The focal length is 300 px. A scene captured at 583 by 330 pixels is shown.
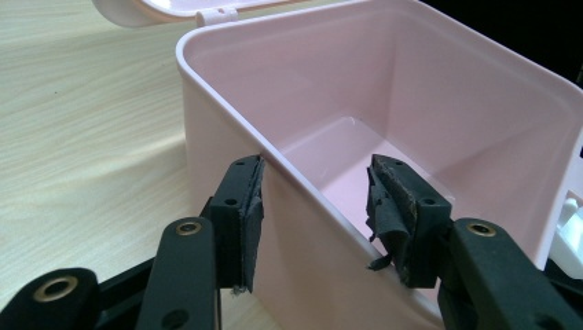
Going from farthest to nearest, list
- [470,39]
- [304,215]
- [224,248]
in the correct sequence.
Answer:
[470,39], [304,215], [224,248]

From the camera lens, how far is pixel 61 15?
0.332m

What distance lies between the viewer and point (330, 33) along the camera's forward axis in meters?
0.228

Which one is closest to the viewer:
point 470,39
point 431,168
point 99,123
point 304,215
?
point 304,215

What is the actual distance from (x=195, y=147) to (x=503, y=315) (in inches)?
5.95

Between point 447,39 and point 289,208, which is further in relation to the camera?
point 447,39

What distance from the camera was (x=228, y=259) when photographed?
2.89 inches

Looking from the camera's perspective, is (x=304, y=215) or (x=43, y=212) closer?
(x=304, y=215)

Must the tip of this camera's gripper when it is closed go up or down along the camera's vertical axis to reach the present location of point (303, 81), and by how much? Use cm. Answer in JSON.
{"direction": "up", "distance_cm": 7.3}

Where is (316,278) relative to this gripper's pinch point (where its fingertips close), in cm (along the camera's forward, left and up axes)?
(-0.8, 0.1, -3.3)

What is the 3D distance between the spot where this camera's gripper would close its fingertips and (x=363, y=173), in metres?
0.172

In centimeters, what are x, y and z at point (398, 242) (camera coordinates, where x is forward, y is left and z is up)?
(7.5, -2.7, -2.0)

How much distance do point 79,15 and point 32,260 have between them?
0.975ft

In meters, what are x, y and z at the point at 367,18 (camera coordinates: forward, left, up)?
(0.248, -0.065, 0.122)

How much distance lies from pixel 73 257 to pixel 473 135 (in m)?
0.308

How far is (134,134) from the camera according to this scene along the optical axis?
0.814 ft

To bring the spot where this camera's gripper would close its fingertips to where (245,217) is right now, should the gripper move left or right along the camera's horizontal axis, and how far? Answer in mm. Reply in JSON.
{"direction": "left", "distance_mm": 22}

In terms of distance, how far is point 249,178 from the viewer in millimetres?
86

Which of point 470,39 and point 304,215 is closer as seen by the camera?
point 304,215

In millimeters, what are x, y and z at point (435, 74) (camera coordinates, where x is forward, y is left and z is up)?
(257, -126, 77)

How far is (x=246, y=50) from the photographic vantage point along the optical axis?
0.186 meters

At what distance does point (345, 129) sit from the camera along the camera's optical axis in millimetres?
310

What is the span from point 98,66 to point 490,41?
13.61 inches

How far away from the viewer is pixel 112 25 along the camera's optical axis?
0.342 meters

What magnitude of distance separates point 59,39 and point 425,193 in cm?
38.2

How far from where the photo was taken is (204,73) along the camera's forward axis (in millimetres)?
174

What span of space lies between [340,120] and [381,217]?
24.3cm
